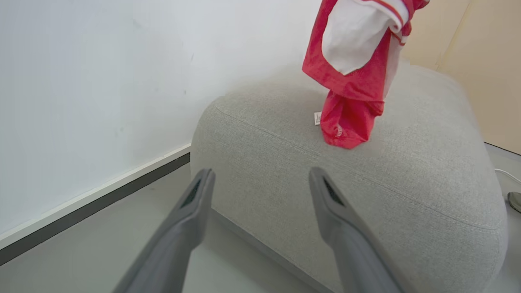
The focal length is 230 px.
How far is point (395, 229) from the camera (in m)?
0.314
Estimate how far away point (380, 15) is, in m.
0.270
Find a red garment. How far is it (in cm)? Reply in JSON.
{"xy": [372, 0], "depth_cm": 26.5}
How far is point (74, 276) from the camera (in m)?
0.458
